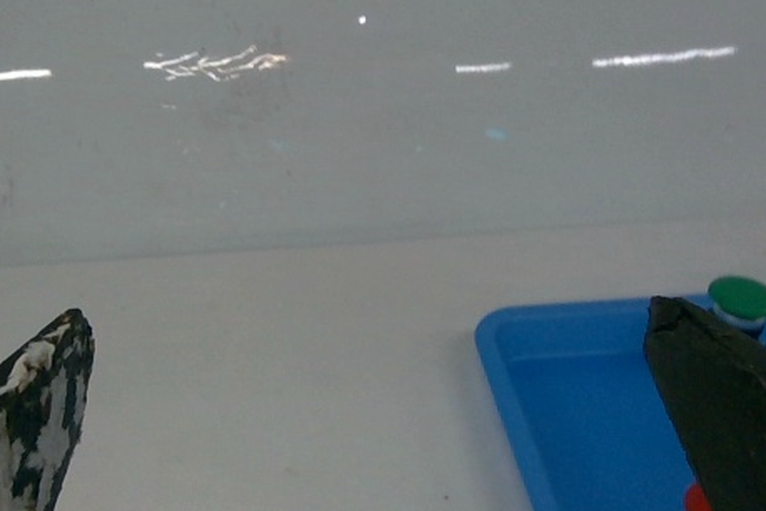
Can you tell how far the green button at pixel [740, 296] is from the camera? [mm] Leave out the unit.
400

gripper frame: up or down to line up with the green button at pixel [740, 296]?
down

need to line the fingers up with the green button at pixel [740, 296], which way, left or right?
right

